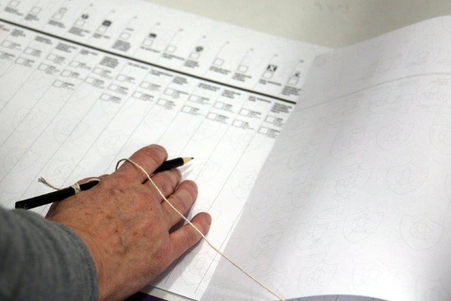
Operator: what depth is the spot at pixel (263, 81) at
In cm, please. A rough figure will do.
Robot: It's roughly 89 cm from the lens.
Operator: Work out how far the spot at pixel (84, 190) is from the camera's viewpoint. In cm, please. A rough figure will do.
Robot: I'd say 77 cm.
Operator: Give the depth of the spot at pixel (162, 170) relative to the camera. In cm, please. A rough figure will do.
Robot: That's 80 cm.
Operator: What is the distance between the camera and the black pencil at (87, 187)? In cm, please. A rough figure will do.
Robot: Somewhere near 77 cm.
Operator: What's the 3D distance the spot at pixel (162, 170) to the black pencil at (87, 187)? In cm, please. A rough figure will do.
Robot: Roughly 7 cm in a straight line.
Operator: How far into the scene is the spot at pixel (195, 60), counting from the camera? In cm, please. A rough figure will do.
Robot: About 91 cm from the camera.
